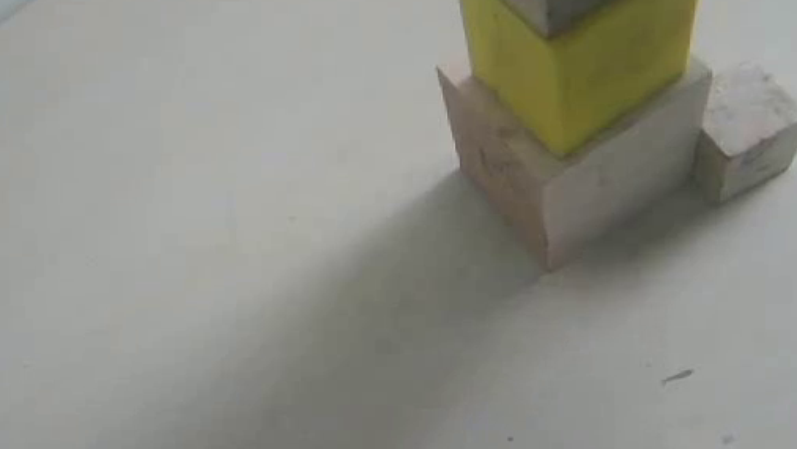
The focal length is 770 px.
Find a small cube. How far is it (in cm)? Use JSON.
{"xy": [756, 125], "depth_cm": 33.4}
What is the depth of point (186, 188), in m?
0.458
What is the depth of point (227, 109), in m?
0.474
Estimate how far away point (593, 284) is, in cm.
36.7
